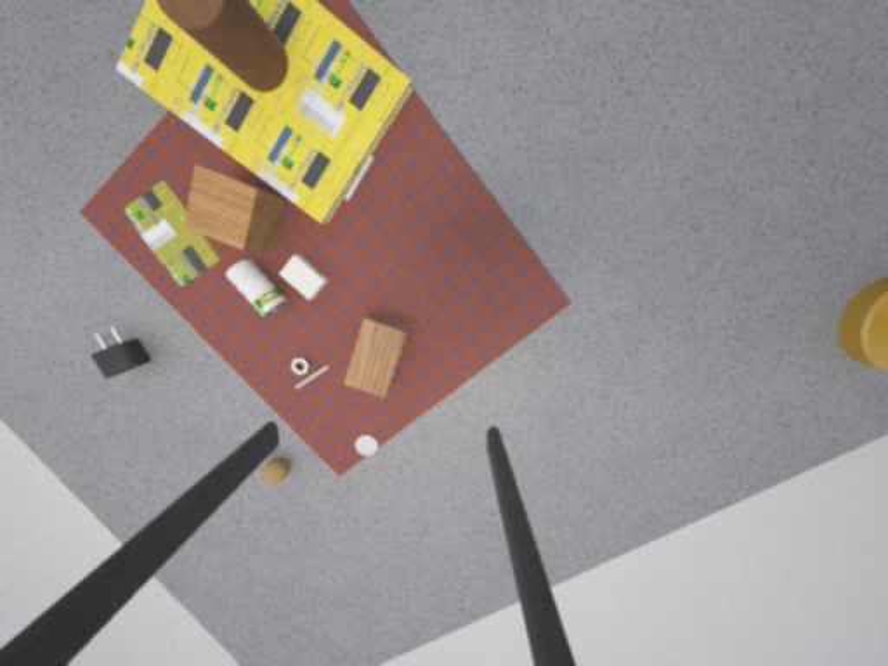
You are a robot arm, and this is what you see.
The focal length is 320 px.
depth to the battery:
29.9 cm
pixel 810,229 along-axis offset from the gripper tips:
21.0 cm
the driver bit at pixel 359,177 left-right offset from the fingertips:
5.8 cm left
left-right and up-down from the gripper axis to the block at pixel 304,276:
11.4 cm left, then 5.2 cm up
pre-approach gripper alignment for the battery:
15.6 cm left, then 4.2 cm up
